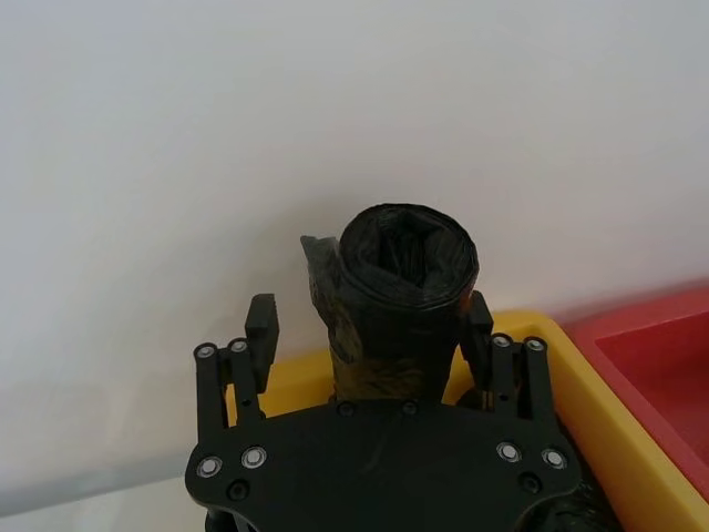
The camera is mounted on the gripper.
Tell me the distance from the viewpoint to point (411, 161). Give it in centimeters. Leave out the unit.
16.1
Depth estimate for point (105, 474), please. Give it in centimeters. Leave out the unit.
23.0
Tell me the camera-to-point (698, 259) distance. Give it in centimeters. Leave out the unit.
26.4
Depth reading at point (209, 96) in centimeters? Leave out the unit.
13.3
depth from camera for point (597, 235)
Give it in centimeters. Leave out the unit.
21.8
